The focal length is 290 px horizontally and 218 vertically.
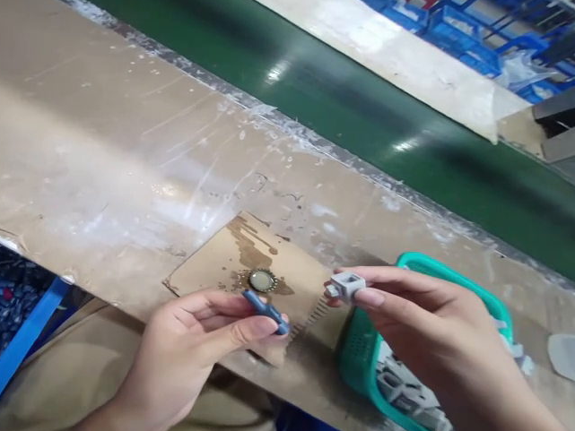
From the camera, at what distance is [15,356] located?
219mm

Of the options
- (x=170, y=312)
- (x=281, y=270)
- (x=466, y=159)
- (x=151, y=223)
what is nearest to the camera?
(x=170, y=312)

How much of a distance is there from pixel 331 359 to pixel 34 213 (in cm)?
35.5

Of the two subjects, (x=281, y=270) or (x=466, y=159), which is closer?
(x=281, y=270)

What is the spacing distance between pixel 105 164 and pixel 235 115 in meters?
0.23

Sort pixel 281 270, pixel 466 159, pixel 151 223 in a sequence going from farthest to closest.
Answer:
pixel 466 159 > pixel 281 270 > pixel 151 223

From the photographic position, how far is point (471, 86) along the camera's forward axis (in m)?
1.02

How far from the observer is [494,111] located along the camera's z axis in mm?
1018

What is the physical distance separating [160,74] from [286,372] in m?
0.50

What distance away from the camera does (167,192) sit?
29.9 cm

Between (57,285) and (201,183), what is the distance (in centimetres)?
23.5

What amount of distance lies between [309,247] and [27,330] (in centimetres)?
35.0

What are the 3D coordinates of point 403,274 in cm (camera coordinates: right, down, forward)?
(7.4, 5.5, 24.9)

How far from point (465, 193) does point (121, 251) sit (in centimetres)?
62.4

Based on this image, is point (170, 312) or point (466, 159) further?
point (466, 159)

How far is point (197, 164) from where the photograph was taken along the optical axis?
0.34 meters

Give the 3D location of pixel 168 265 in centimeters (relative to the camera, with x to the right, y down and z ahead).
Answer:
(-11.4, 6.7, 26.5)

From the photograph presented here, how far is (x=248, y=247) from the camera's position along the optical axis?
0.33m

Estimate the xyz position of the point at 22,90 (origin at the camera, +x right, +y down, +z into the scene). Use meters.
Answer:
(-0.292, -0.196, 0.240)

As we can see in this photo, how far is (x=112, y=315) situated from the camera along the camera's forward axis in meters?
0.28

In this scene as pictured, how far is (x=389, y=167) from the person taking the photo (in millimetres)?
574

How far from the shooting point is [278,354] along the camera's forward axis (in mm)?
284
